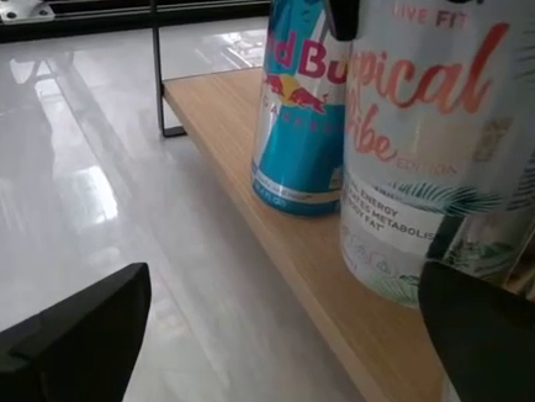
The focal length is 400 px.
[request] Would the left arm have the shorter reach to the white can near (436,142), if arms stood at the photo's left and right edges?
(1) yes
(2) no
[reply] 2
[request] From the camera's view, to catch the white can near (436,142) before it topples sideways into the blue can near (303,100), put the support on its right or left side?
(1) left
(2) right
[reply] 1
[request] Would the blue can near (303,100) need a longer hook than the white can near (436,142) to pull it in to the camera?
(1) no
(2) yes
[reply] 2
